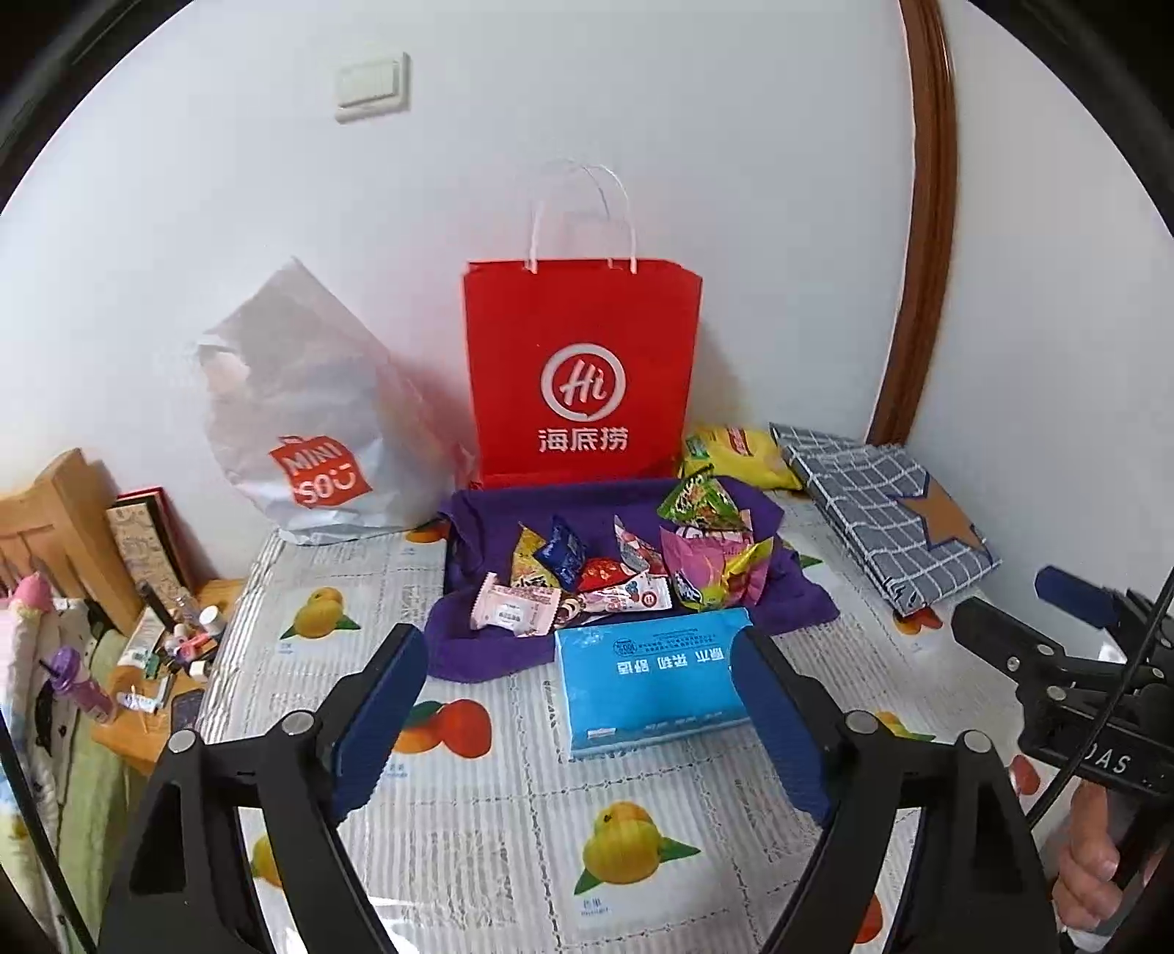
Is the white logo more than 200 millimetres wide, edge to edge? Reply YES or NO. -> NO
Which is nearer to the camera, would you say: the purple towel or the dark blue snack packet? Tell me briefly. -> Pretty sure it's the dark blue snack packet.
